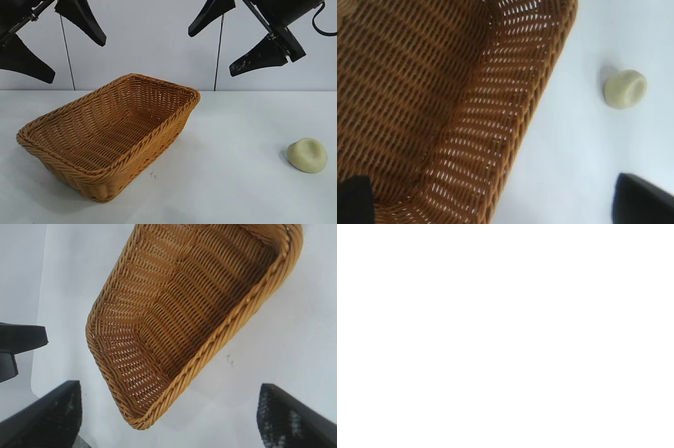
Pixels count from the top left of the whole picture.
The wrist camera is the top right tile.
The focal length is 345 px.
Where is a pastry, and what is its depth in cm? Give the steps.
Position in the image: (625, 88)
Edges: (620, 71), (629, 107)
Size in pixels = √((629 - 620)² + (107 - 71)²) = 37 px
Real size ≈ 5.2 cm
Distance from the camera = focal length · real size / size in pixels = 345 · 5.2 / 37 = 48.5 cm
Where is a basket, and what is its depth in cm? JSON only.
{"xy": [433, 109], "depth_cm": 33.1}
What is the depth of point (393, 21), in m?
0.303
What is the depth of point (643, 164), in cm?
57.7
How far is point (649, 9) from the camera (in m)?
0.551
